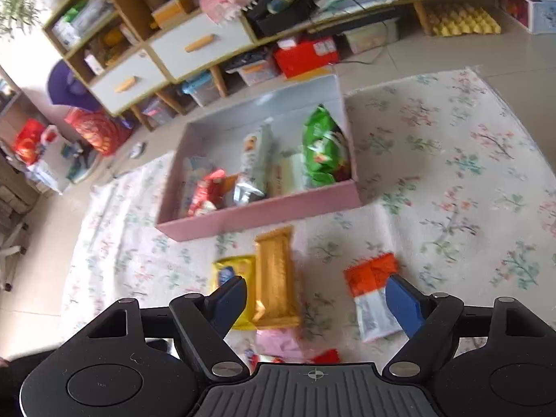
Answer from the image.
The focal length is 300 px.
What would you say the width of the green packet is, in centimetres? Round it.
I'd say 5 centimeters.
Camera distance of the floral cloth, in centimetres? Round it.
25 centimeters.
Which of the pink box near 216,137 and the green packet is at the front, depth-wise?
The green packet.
